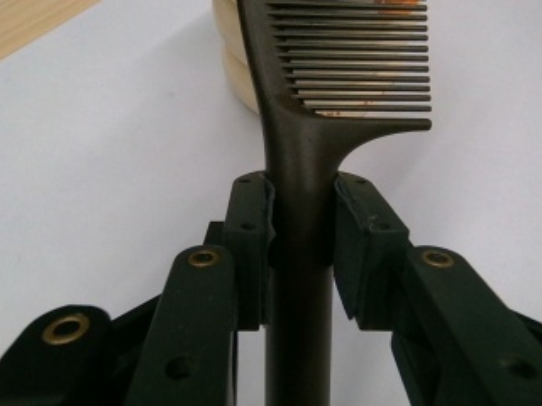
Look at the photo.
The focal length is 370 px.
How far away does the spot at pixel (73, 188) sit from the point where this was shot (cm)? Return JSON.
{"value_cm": 20.2}
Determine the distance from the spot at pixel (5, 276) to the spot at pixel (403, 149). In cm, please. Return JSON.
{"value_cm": 21.6}
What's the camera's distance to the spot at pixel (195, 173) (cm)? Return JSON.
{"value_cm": 20.3}
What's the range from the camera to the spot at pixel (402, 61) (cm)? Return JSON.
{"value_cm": 11.1}
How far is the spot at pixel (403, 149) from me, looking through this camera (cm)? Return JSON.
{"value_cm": 20.2}
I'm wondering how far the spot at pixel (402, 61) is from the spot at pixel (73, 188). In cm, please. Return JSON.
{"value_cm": 17.7}
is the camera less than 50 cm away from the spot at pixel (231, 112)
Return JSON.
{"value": true}
